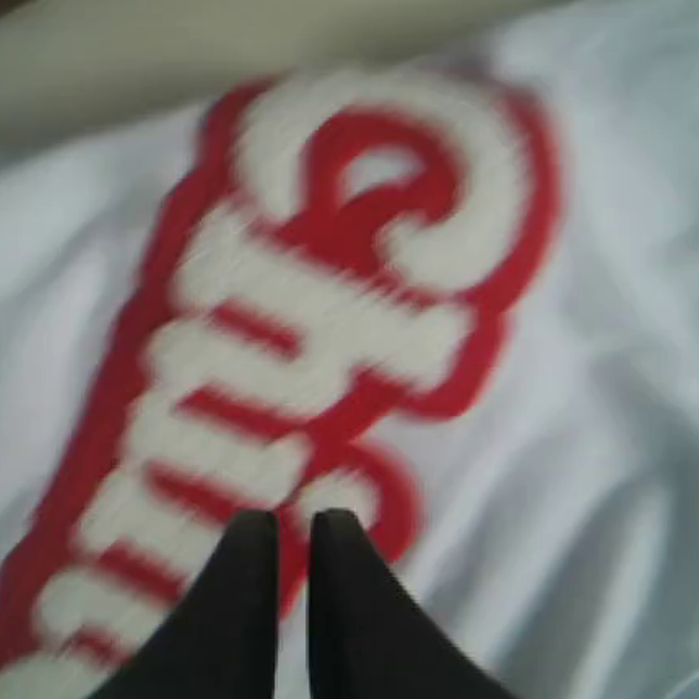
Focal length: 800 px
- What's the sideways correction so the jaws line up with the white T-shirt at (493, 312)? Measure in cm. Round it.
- right by 5 cm
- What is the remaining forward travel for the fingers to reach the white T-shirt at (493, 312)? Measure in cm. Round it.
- approx. 9 cm
